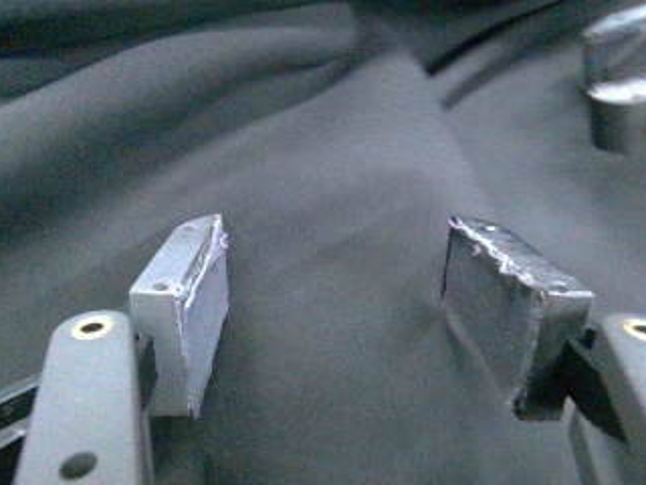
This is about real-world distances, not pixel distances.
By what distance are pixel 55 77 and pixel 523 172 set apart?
0.610 feet

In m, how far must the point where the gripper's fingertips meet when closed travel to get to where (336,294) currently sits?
0.023

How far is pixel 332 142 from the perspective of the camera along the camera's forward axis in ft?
0.543

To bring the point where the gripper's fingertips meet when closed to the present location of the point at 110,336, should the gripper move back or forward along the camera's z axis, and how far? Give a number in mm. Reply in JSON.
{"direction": "back", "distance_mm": 48}

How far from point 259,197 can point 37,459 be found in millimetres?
106

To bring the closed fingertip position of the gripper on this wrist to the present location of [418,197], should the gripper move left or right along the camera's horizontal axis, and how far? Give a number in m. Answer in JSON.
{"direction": "right", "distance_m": 0.032}

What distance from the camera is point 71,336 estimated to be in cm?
6.4

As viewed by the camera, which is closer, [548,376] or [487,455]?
[548,376]

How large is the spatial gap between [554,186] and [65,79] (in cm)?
18.8

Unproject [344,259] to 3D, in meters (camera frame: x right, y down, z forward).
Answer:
(0.006, 0.005, 0.140)

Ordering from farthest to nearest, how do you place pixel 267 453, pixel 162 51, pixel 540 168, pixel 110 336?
pixel 540 168 > pixel 162 51 > pixel 267 453 > pixel 110 336

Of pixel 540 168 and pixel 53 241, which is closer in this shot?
pixel 53 241

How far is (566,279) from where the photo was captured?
76 mm

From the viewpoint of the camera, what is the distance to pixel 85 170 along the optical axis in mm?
120

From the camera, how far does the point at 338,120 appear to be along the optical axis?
17.1cm

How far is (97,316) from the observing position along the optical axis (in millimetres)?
69

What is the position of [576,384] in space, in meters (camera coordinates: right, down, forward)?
(0.040, 0.022, 0.071)

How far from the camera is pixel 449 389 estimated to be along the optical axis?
126mm

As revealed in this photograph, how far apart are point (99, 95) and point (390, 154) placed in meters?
0.101

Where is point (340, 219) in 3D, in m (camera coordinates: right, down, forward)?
(0.005, -0.008, 0.148)

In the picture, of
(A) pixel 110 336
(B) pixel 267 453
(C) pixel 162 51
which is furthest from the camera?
(C) pixel 162 51

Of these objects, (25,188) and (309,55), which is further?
(309,55)

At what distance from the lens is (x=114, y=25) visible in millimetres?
145

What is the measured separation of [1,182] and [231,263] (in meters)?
0.064

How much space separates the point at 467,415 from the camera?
125mm

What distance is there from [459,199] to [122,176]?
0.117 metres

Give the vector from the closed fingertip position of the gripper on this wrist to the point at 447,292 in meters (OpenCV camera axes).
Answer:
(0.030, 0.011, 0.005)
